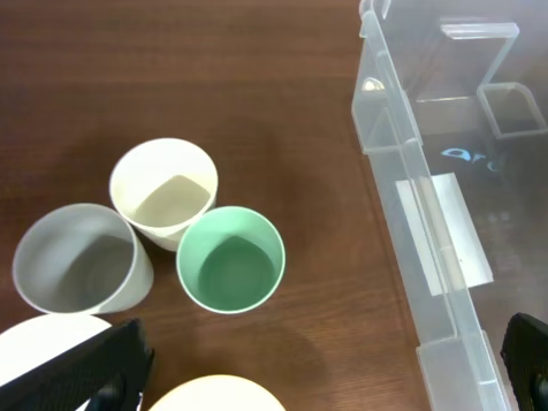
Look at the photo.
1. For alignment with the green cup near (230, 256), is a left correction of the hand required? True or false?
True.
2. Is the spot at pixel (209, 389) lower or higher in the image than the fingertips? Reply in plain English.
The spot at pixel (209, 389) is lower in the image.
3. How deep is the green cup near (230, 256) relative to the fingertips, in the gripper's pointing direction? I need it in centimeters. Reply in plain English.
The green cup near (230, 256): 21.7 cm.
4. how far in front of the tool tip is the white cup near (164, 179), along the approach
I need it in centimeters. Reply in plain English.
Around 23.5 cm forward.
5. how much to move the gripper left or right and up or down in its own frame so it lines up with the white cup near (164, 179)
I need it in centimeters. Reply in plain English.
The gripper should go 14.6 cm left and 5.3 cm down.
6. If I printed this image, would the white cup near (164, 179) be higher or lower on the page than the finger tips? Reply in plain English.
In the image, the white cup near (164, 179) appears higher than the finger tips.
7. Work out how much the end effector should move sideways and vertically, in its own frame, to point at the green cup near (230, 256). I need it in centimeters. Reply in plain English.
Shift 9.1 cm left and 12.1 cm down.
